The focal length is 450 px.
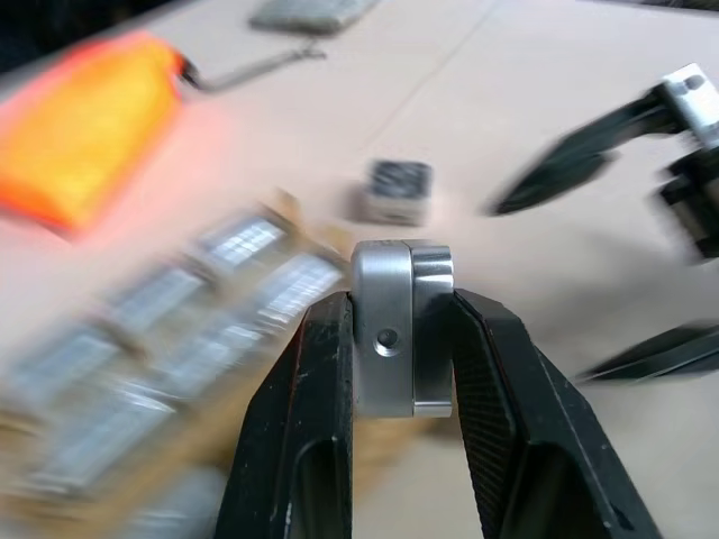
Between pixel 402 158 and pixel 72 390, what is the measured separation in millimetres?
258

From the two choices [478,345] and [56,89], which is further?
[56,89]

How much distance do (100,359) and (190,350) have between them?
0.041 metres

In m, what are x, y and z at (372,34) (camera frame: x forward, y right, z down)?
(0.503, 0.014, -0.270)

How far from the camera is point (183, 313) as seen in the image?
204 millimetres

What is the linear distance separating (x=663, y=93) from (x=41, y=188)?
0.353 m

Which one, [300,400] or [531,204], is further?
[531,204]

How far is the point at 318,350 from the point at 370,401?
3.2cm

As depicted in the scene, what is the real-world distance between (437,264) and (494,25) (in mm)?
513

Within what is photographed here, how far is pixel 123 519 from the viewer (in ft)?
0.471

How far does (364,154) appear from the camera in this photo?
1.139 ft

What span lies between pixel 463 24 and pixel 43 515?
22.26 inches

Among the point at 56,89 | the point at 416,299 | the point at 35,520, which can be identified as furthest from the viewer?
the point at 56,89

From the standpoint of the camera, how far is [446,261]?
9.7cm

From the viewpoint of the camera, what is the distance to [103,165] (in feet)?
1.004

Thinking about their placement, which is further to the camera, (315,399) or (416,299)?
(416,299)

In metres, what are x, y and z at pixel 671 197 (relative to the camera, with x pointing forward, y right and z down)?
(0.190, 0.134, -0.032)

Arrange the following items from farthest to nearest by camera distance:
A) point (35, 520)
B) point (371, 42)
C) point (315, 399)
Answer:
point (371, 42)
point (35, 520)
point (315, 399)

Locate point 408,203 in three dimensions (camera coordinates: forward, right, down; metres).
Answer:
(0.282, 0.031, -0.042)

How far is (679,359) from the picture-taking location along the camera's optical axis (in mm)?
153

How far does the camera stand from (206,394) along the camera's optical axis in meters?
0.174

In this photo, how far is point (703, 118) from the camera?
0.562 feet

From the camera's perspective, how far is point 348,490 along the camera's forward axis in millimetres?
63
